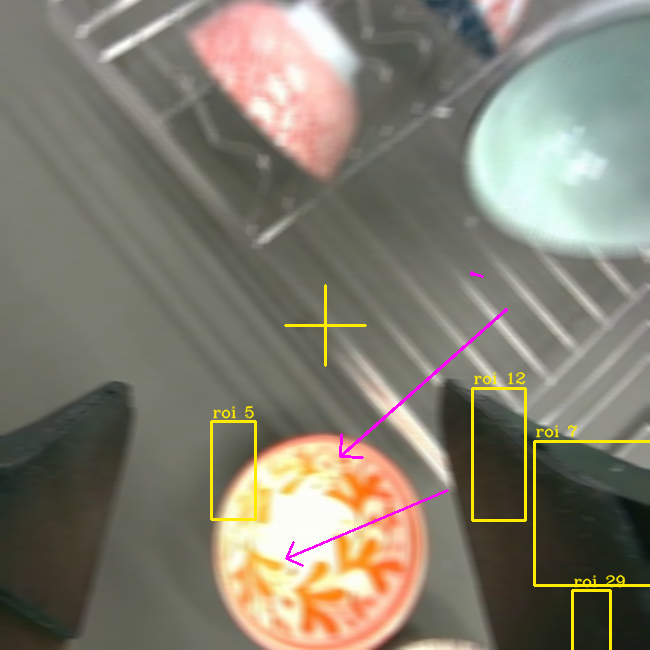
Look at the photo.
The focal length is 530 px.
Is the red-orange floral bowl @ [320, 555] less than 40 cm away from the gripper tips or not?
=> Yep.
